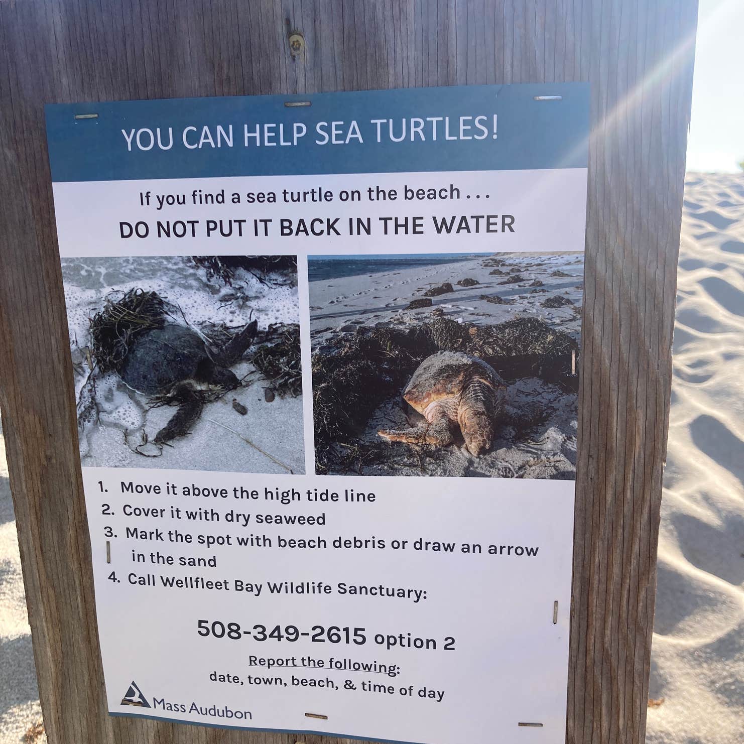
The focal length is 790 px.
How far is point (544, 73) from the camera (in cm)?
30.7
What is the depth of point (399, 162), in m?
0.314
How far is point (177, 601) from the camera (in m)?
0.361
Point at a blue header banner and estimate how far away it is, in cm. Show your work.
Location: (321, 134)
Edge pixels: (50, 142), (586, 123)
Size in the image = √((586 - 50)² + (142 - 123)²) = 536 px
True size ≈ 21.4 cm
Depth = focal length · true size / size in the image = 790 · 21.4 / 536 = 31.5 cm
